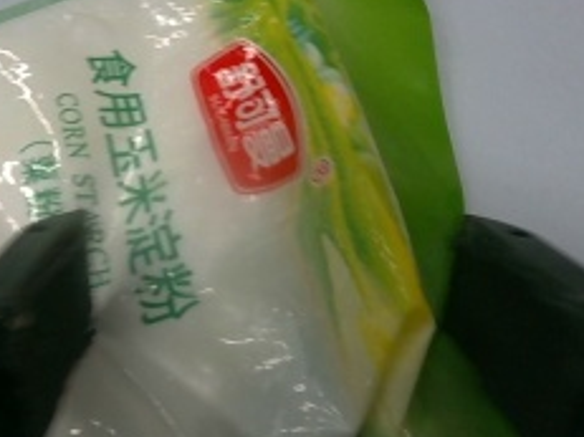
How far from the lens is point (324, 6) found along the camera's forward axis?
142mm

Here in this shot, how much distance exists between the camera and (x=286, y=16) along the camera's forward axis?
12.9cm

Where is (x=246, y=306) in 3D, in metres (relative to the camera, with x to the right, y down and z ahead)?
(-0.008, 0.016, 0.096)

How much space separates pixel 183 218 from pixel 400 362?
0.047m

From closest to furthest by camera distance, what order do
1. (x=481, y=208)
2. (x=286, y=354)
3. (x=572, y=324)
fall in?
1. (x=572, y=324)
2. (x=286, y=354)
3. (x=481, y=208)

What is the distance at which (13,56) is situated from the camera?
127 millimetres

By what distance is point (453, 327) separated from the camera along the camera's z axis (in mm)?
97

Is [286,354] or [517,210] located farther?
[517,210]

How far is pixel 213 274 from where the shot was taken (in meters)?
0.098

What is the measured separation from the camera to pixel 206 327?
0.309 ft

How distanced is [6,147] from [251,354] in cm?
7.0

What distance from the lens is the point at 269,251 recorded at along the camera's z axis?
0.101m

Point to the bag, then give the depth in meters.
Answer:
(185,178), 0.111 meters

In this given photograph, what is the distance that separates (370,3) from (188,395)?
0.109m

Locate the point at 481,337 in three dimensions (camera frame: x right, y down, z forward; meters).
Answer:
(0.029, 0.018, 0.089)

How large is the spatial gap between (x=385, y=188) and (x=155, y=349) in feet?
0.159

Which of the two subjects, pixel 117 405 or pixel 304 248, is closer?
pixel 117 405

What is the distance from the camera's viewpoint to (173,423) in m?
0.075
